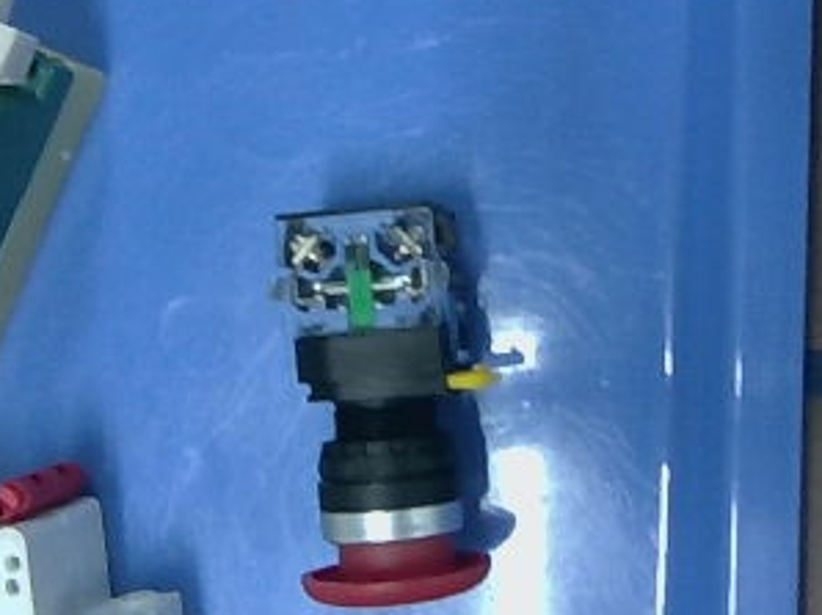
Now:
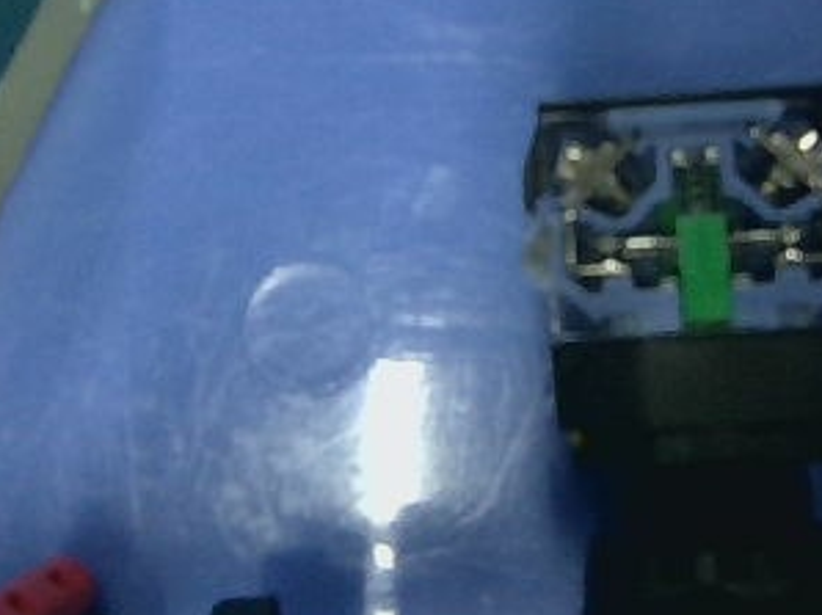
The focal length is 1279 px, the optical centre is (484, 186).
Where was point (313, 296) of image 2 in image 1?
[194, 314]
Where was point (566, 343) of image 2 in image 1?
[298, 338]
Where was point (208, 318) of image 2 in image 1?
[140, 326]
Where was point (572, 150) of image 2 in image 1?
[295, 238]
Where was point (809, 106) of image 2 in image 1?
[412, 212]
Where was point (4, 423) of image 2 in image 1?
[36, 386]
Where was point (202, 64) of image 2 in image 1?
[132, 185]
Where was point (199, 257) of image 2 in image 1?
[135, 293]
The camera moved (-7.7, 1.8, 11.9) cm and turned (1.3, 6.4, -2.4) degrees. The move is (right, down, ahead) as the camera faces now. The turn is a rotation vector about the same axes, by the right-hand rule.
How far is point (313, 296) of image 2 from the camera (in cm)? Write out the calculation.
Match in image 1: (194, 314)
Lens distortion: small
With the camera's turn undone = (194, 314) rotated by (-1.3, -6.4, 2.4) degrees = (32, 332)
Disparity in x = 32 - 313 = -281 px
Pixels from centre = 32 - 484 = -452 px
Depth = (focal length * move right - pixels from centre * move ahead) / disparity = (1279 * (-7.7) - (-452) * 11.9) / (-281) = (-9848.3 - (-5378.8)) / (-281) = -4469.5 / (-281) = 15.9 cm
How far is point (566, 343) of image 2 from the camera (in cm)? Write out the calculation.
Match in image 1: (298, 338)
Lens distortion: small
With the camera's turn undone = (298, 338) rotated by (-1.3, -6.4, 2.4) degrees = (141, 360)
Disparity in x = 141 - 566 = -425 px
Pixels from centre = 141 - 484 = -343 px
Depth = (focal length * move right - pixels from centre * move ahead) / disparity = (1279 * (-7.7) - (-343) * 11.9) / (-425) = (-9848.3 - (-4081.7)) / (-425) = -5766.6 / (-425) = 13.6 cm
